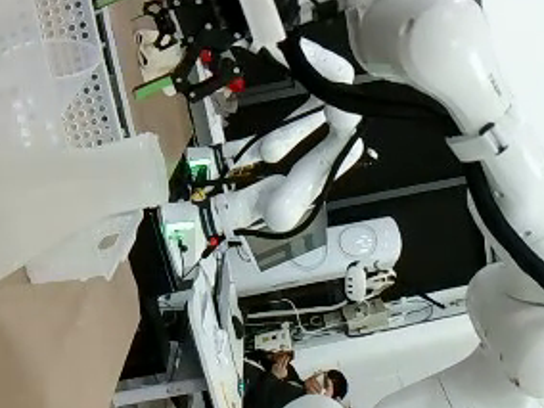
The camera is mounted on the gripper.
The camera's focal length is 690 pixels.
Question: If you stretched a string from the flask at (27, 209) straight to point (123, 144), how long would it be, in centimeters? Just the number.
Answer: 7.3

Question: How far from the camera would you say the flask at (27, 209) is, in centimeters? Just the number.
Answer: 41.7

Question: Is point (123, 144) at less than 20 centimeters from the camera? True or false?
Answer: False.

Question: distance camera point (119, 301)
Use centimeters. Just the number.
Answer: 87.4

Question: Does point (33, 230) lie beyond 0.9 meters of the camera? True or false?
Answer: False.

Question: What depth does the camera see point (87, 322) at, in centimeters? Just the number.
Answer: 73.4

